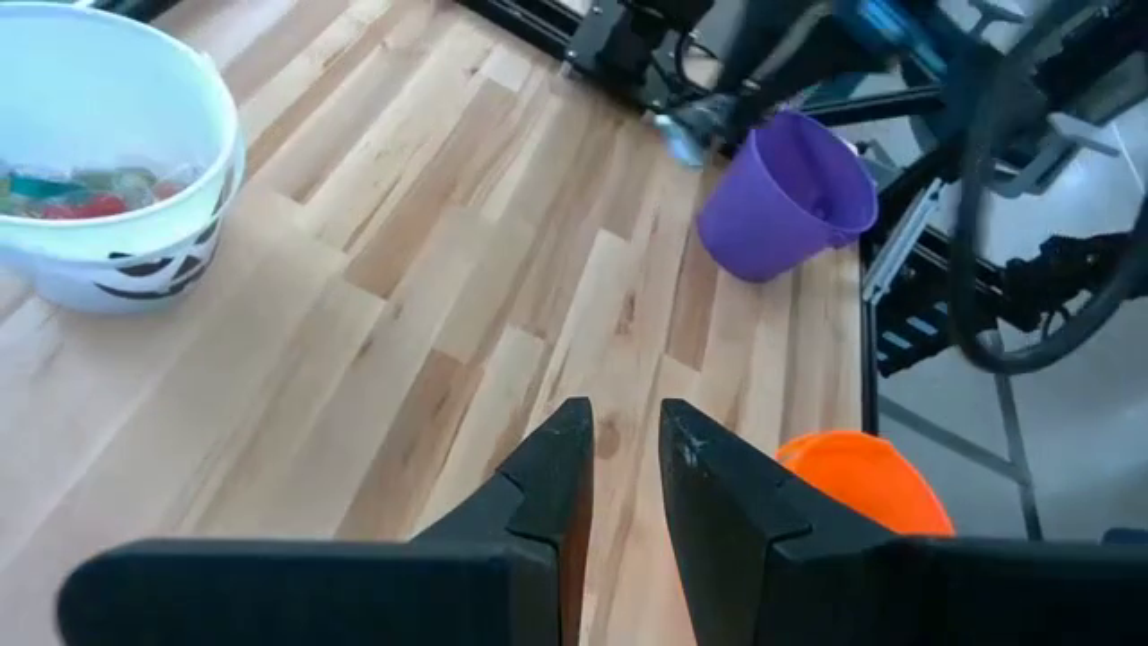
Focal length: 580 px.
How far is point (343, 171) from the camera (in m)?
0.47
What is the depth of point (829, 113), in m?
0.62
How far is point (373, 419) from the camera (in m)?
0.39
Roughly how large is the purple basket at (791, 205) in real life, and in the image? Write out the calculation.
True span ~ 17.5 cm
Opposite edges: (724, 266), (845, 144)
Span in pixels = sqrt((845 - 724)**2 + (266 - 144)**2) = 172 px
